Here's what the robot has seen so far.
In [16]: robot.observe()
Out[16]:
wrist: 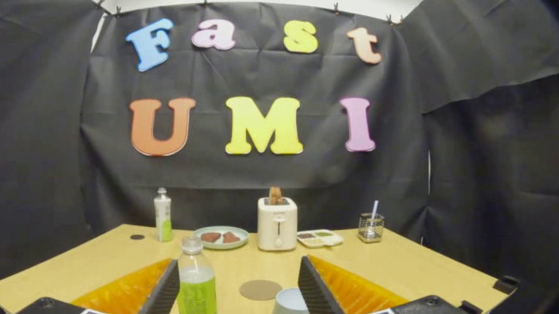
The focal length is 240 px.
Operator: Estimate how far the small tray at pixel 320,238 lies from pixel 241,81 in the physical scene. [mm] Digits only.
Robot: 849
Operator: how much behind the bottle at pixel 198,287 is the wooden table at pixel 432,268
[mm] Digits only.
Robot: 241
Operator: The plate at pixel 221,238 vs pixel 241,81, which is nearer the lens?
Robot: plate at pixel 221,238
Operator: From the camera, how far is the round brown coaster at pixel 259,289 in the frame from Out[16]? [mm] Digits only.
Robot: 454
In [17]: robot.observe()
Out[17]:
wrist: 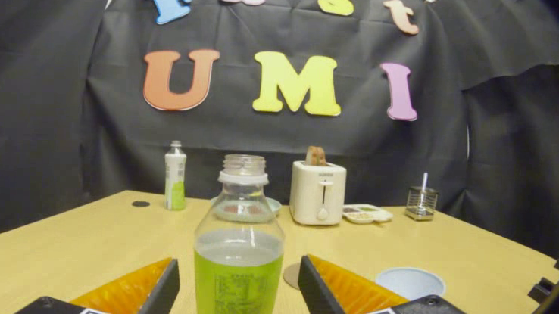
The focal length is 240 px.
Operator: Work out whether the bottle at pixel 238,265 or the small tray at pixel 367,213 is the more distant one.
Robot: small tray
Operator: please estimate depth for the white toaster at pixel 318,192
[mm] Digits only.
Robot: 593
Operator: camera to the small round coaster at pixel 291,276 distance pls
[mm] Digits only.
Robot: 330
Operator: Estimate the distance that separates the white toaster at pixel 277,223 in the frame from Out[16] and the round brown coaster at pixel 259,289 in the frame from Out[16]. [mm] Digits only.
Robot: 298
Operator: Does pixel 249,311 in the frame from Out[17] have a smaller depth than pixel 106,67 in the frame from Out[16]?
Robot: Yep.
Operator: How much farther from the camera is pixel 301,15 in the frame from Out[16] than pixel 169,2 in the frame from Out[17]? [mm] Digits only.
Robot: 348
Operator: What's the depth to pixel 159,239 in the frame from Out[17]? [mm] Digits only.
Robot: 403
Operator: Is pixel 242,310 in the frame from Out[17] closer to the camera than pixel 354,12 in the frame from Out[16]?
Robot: Yep.
